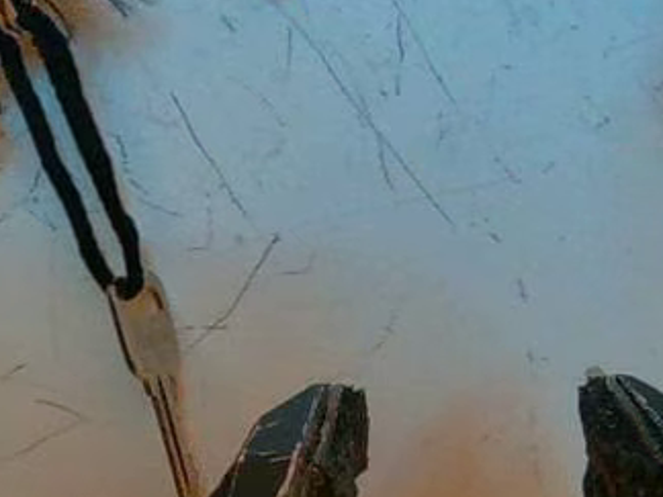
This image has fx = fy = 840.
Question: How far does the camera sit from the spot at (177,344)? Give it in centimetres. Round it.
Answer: approximately 14 centimetres

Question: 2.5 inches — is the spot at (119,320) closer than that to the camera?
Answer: no

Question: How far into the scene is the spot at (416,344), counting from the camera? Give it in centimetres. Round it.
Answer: approximately 14 centimetres

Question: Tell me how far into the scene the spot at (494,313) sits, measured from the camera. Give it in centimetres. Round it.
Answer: approximately 14 centimetres

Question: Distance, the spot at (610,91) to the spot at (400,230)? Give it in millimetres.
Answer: approximately 43 millimetres

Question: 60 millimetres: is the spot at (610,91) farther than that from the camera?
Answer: yes

